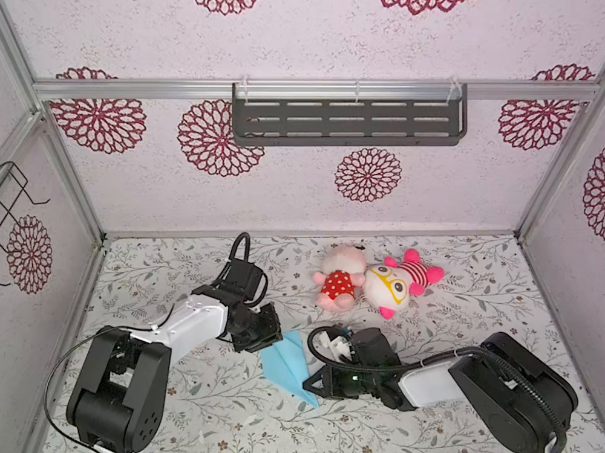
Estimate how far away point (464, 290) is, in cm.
112.3
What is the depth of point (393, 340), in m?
1.026
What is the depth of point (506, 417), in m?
0.516
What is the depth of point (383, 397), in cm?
77.0
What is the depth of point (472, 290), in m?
1.125
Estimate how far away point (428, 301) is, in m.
1.104
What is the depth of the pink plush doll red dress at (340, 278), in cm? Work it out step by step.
Real size ≈ 10.9 cm
Edge pixels: (320, 268), (359, 287)
Apparent size = √((359 - 320)² + (287 - 268)²) = 43 px
Focal length ≈ 450 px
Distance = focal length · real size / apparent size = 450 · 10.9 / 43 = 114.1 cm
